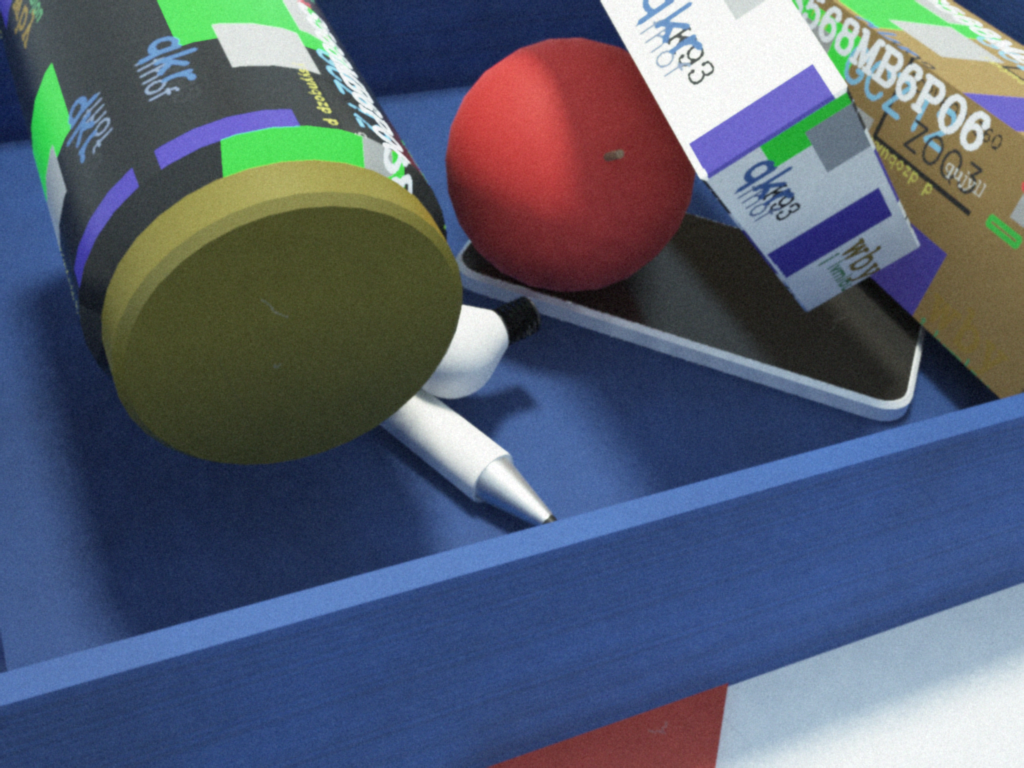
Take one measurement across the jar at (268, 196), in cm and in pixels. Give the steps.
Real size ≈ 7.8 cm
Opposite edges: (61, 254), (412, 157)
Size in the image = √((412 - 61)² + (254 - 157)²) = 364 px
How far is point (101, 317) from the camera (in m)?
0.250
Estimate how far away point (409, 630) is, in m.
0.223
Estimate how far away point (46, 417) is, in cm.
33.7
